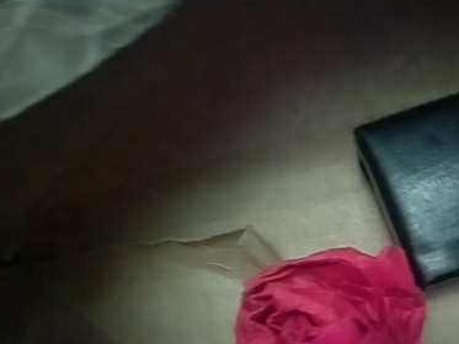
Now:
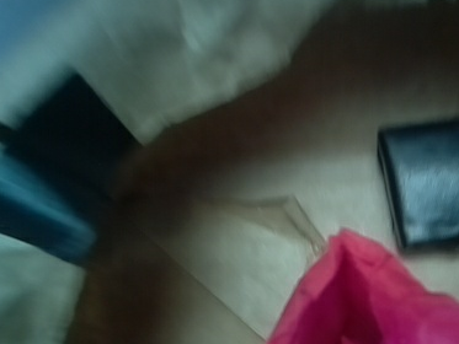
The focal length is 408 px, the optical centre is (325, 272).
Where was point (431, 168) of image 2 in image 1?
[439, 166]
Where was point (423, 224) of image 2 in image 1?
[444, 247]
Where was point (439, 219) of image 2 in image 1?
out of view
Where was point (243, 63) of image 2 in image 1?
[104, 7]
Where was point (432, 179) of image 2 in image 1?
[444, 182]
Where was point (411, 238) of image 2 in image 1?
[430, 270]
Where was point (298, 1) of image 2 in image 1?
out of view
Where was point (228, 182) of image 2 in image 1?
[165, 219]
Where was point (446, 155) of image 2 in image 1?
out of view
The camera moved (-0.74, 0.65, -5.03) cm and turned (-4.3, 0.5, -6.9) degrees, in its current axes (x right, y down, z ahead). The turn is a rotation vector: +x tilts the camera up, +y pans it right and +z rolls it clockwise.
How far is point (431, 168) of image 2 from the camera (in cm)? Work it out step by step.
Same point in image 1: (439, 166)
Lens distortion: small
With the camera's turn undone = (439, 166) rotated by (4.3, -0.5, 6.9) degrees = (452, 148)
Shift in x = 452 - 431 = 21 px
Pixels from centre = 452 - 325 = 127 px
Depth = (focal length × move right - pixels from centre × move ahead) / shift = (408 × (-0.74) - 127 × (-5.03)) / 21 = (-301.92 - (-638.81)) / 21 = 336.89 / 21 = 16.0 cm
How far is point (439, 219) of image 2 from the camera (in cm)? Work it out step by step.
Same point in image 1: out of view, so can't triangulate
Estimated depth ≈ 15.5 cm
